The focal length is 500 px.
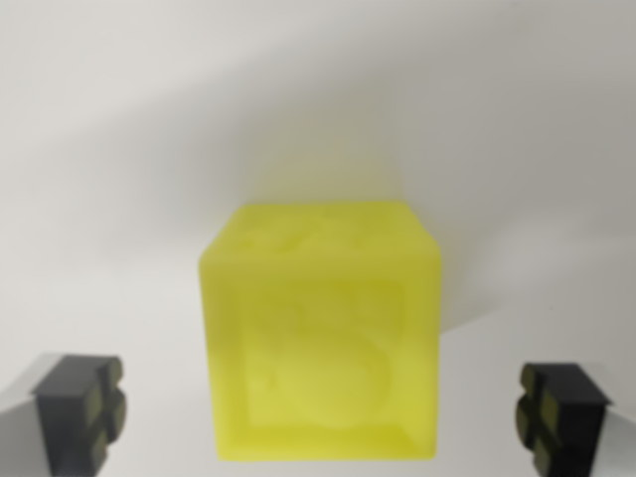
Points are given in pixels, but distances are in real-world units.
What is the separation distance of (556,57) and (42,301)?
7.12 inches

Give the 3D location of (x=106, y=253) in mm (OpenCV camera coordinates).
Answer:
(-72, 5, 167)

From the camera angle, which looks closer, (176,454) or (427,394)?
(427,394)

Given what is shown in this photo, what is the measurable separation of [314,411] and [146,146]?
9.4cm

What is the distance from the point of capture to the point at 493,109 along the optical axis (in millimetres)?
152

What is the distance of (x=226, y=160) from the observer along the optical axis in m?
0.157

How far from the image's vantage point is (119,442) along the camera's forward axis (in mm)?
188

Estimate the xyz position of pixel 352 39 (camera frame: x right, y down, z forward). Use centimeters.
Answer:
(0.8, -5.8, 14.7)

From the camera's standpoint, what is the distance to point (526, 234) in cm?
16.3

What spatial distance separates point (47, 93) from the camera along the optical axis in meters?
0.152

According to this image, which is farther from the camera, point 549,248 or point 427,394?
point 549,248

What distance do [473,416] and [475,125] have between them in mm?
103

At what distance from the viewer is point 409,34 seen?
14.6 centimetres

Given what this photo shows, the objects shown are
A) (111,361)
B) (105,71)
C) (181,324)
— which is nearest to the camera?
(111,361)

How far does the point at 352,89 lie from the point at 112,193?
0.082 meters

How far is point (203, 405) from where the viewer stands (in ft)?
0.600

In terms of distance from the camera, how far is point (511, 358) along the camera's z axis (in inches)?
6.93

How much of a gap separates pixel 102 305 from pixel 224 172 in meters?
0.063

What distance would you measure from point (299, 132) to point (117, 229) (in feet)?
0.220

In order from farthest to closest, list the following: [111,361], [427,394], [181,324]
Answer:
[181,324] > [427,394] > [111,361]

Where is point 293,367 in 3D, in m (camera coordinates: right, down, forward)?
(-0.008, 0.031, 0.121)

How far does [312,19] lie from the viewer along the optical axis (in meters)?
0.145

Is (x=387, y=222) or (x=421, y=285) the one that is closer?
(x=421, y=285)
